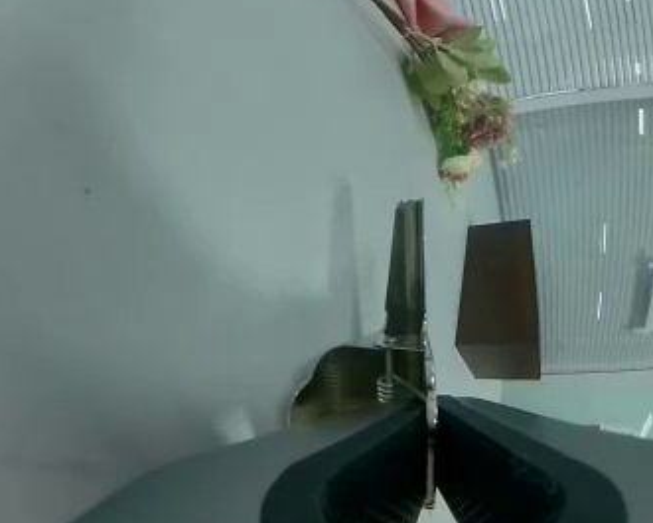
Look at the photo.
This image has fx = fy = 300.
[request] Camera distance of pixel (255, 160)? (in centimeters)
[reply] The depth of pixel (255, 160) is 12.3 cm.
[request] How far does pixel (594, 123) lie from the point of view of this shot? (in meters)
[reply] From the lens, pixel (594, 123) is about 0.518 m away.
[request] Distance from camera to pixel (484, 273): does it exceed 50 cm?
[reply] No
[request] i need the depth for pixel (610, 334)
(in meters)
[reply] Looking through the camera, pixel (610, 334) is about 0.763 m away.
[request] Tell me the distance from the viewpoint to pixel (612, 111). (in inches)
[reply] From where the picture was taken, pixel (612, 111) is about 18.7 in away.
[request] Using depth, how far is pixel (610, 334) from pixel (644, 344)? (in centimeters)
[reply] The straight-line distance between pixel (610, 334) and pixel (644, 344) is 16.5 cm.
